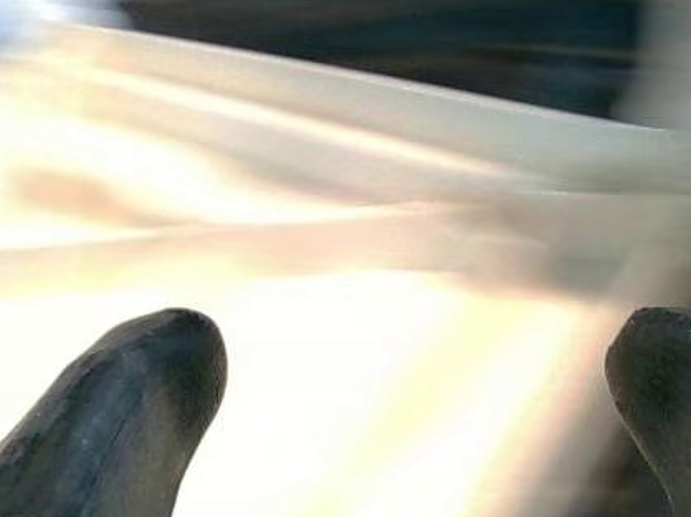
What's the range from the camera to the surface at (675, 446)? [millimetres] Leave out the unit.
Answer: 84
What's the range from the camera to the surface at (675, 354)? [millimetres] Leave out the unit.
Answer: 84
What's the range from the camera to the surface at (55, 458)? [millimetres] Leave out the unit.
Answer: 63
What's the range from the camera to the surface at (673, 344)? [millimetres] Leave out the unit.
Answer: 84
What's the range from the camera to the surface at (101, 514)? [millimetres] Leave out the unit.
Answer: 64
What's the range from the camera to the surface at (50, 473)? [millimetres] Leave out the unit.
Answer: 61
